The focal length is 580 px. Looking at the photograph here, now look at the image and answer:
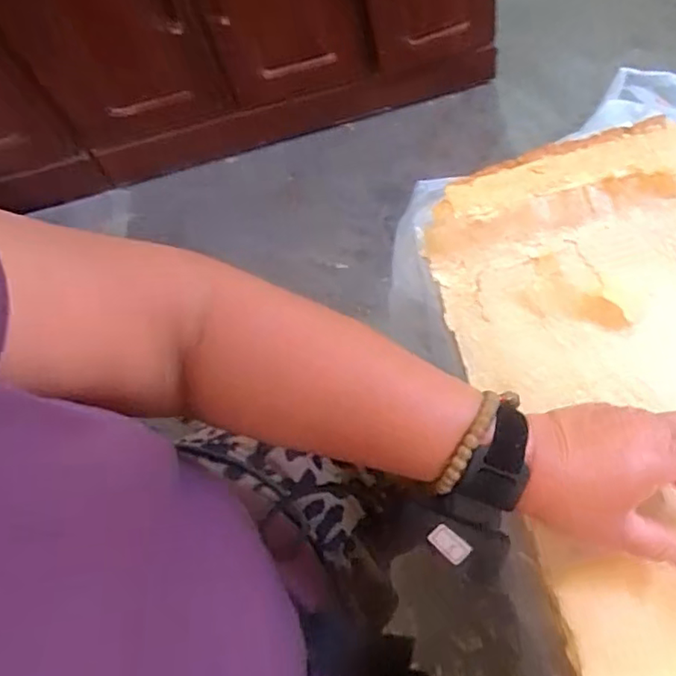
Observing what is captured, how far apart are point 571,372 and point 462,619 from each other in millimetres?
607

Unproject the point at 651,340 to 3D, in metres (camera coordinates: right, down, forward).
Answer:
(0.262, 0.003, 0.438)

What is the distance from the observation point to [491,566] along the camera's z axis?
3.003ft

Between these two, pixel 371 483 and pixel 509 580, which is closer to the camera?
pixel 509 580

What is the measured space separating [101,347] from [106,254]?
0.153 ft

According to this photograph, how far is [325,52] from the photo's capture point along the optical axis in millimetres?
1277

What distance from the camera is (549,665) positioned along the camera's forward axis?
1.486 feet

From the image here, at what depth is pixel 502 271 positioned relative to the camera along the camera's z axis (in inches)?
19.57

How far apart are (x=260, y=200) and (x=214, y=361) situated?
1119mm

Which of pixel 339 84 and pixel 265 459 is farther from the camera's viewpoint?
pixel 339 84

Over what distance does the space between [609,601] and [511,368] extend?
6.93 inches

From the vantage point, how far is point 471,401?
13.68 inches

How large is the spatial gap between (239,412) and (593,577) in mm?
244

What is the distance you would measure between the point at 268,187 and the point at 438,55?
1.703ft

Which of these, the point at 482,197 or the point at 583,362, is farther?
the point at 482,197

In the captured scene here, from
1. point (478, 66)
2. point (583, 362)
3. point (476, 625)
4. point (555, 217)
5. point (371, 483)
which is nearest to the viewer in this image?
point (583, 362)

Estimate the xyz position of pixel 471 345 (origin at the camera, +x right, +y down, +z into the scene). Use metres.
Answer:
(0.117, 0.005, 0.478)

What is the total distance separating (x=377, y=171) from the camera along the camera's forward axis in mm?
1379

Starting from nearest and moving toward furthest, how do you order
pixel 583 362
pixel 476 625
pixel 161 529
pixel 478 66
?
1. pixel 161 529
2. pixel 583 362
3. pixel 476 625
4. pixel 478 66

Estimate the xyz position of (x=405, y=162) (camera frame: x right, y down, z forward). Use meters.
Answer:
(0.170, -0.420, 1.331)

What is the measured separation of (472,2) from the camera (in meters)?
1.199

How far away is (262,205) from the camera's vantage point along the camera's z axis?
4.552 ft

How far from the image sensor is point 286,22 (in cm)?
120.6
